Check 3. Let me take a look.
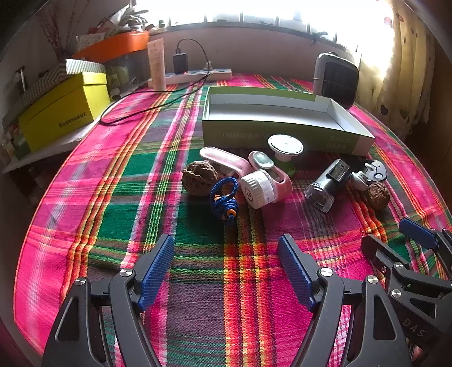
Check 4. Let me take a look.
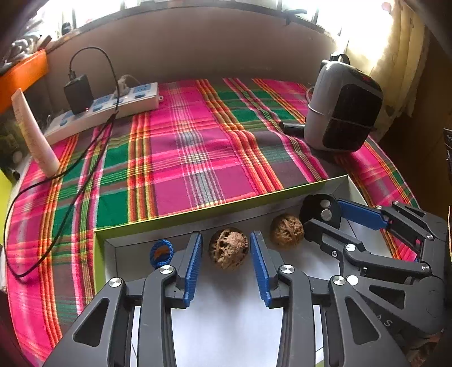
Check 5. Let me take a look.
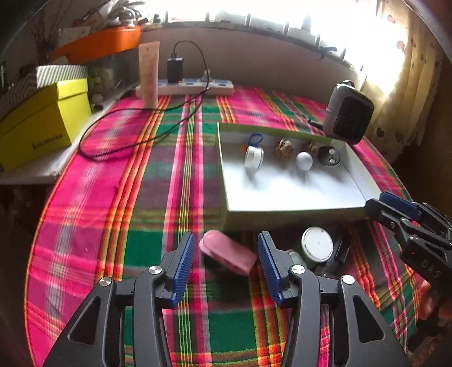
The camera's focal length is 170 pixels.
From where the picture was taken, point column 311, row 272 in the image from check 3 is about 7.1 cm away.
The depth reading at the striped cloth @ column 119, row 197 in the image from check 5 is 17.1 cm.
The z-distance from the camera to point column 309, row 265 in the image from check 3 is 7.7 cm.
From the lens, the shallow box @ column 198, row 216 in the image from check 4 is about 12.2 cm away.
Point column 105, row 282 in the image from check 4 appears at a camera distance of 9.0 cm.
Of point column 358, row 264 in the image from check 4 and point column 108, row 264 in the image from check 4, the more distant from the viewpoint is point column 108, row 264 in the image from check 4.
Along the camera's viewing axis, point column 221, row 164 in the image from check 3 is 14.6 cm out.
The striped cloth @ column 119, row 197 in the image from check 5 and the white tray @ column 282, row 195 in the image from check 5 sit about 19.2 cm from each other.
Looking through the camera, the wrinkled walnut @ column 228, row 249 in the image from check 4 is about 11.2 cm away.
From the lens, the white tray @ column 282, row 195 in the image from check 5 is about 20.2 cm away.
